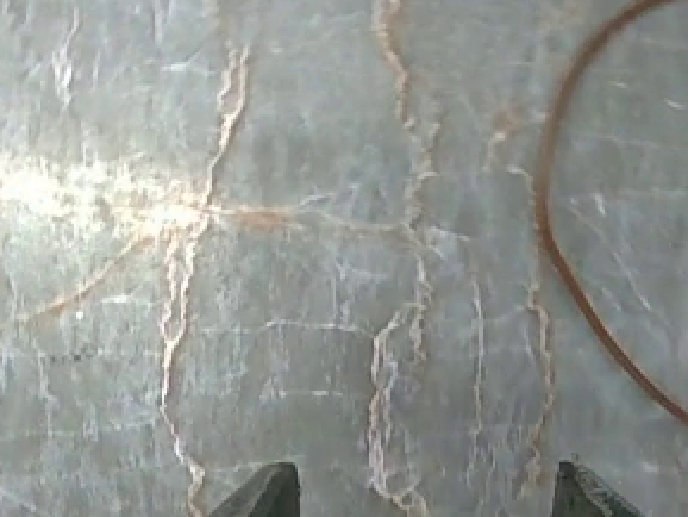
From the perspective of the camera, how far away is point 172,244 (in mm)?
174

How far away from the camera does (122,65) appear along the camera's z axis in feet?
0.556

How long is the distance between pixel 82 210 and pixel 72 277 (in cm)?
1.2

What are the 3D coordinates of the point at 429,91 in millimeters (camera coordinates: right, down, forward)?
(16, -29, 170)

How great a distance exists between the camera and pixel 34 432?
0.180 m

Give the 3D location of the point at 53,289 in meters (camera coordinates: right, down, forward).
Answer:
(-0.052, 0.006, 0.176)

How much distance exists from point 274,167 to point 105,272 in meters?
0.036

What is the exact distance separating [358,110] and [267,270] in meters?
0.033

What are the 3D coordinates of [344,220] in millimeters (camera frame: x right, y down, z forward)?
(0, -7, 173)

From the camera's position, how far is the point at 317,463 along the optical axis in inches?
7.12

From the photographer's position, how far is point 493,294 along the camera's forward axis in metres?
0.175

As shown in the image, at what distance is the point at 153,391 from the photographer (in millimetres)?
179

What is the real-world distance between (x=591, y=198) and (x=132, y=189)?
0.274 ft

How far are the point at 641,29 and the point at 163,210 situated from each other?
9.2 centimetres

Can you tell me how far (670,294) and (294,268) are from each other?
7.2 cm

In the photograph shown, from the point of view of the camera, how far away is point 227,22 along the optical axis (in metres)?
0.168

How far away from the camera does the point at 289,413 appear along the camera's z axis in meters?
0.179

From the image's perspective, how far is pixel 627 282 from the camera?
17.5 centimetres
